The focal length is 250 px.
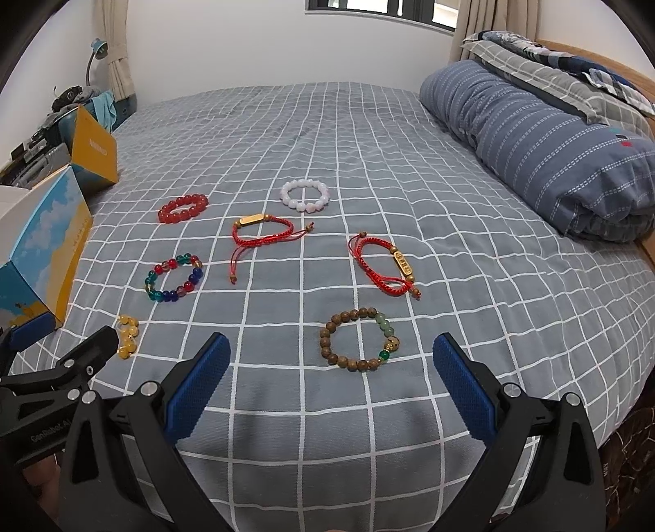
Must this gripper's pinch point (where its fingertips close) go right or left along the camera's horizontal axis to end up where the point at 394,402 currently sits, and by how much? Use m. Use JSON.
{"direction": "right", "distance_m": 0.042}

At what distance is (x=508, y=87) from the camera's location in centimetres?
40.7

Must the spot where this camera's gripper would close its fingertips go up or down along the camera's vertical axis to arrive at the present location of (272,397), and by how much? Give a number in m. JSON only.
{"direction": "down", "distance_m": 0.057}

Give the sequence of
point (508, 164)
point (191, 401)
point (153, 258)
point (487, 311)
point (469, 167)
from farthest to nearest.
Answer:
1. point (469, 167)
2. point (508, 164)
3. point (153, 258)
4. point (487, 311)
5. point (191, 401)

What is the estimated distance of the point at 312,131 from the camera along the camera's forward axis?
593 mm

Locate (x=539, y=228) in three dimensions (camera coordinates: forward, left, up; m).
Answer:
(0.302, -0.328, 0.060)

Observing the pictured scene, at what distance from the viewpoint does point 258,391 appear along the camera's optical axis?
0.160 meters

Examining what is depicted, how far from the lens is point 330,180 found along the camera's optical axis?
37.8 centimetres

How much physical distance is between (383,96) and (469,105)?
444mm

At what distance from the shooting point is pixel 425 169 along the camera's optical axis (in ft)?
1.452

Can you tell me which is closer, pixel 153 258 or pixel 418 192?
pixel 153 258

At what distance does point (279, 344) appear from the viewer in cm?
18.9

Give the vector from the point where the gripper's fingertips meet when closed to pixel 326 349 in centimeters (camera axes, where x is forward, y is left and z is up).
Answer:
(6.0, 0.7, -2.8)

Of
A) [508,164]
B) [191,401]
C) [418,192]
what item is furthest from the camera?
[508,164]

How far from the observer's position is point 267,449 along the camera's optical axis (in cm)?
13.0

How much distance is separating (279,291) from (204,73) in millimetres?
1291

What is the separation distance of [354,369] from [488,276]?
0.183 meters

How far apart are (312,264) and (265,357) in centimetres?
10.5

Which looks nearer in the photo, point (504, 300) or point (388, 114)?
point (504, 300)

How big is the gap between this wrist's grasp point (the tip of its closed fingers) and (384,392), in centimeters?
7.5

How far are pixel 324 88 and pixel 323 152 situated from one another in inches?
25.39

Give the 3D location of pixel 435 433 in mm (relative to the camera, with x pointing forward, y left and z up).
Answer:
(140, -72, -119)

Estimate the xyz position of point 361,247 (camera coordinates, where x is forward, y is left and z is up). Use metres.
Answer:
(0.263, -0.028, 0.019)

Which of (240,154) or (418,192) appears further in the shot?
(240,154)

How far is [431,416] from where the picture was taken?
15.0 centimetres

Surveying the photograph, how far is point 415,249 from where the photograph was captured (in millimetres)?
272

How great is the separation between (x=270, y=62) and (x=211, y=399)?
1.272 meters
